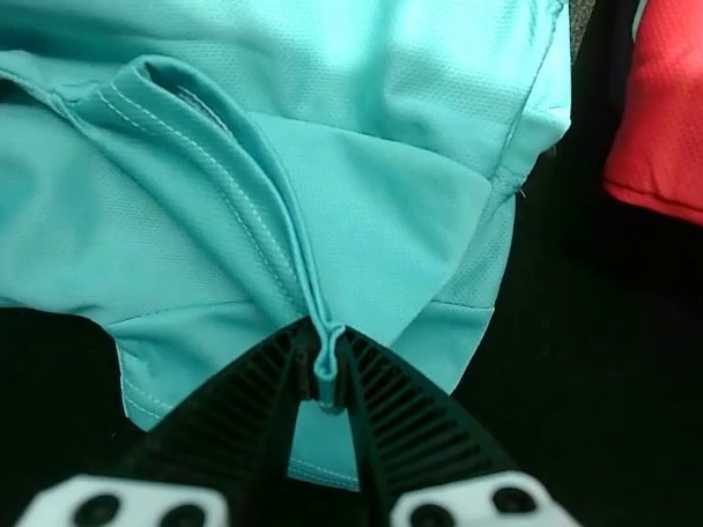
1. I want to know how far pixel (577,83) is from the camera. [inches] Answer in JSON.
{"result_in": 6.9}
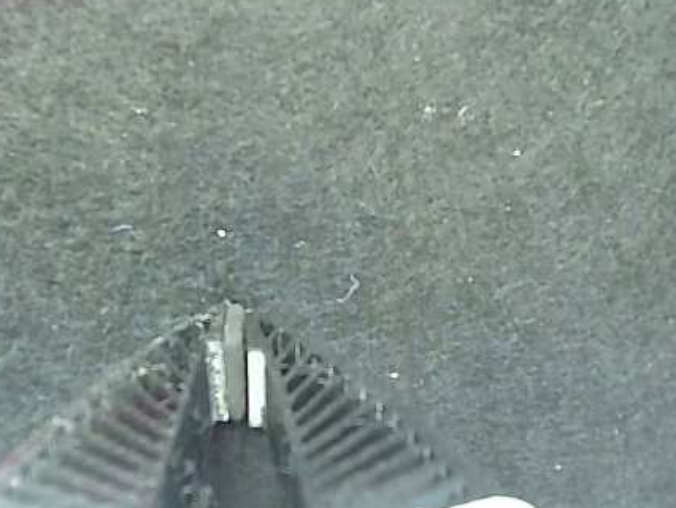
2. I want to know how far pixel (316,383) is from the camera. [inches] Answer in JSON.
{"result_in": 4.3}
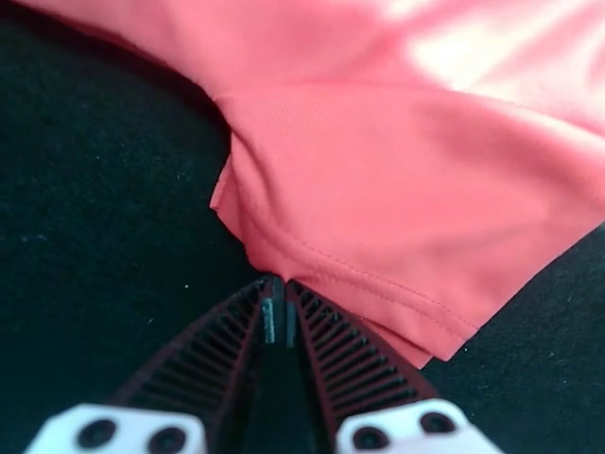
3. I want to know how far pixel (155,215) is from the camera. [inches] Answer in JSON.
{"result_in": 6.3}
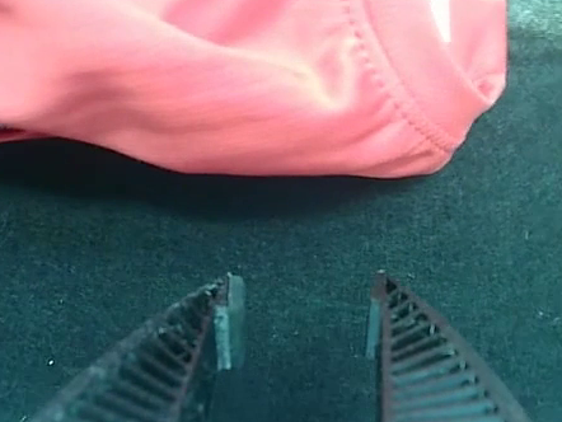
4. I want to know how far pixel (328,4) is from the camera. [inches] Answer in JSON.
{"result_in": 5.5}
